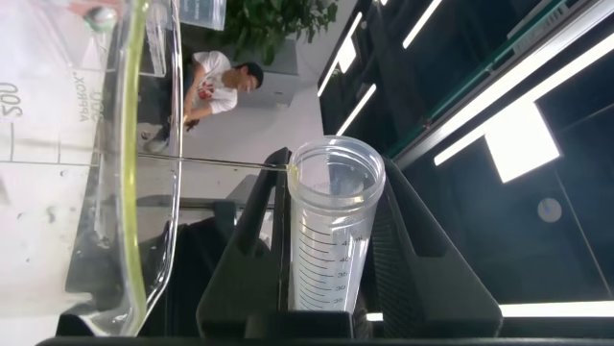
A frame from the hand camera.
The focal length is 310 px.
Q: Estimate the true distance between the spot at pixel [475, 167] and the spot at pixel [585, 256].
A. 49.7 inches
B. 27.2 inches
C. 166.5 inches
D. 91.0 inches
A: A.
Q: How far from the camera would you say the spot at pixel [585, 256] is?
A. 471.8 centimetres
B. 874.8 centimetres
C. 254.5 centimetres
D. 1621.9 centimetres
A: C.
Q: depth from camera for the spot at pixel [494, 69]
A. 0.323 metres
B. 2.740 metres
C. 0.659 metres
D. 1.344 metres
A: B.
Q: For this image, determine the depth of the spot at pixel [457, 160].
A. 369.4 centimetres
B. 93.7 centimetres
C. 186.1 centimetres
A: A.
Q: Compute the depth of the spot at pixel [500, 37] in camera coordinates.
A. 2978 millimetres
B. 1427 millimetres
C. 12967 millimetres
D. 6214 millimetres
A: A.
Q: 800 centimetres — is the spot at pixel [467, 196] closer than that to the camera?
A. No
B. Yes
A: B.
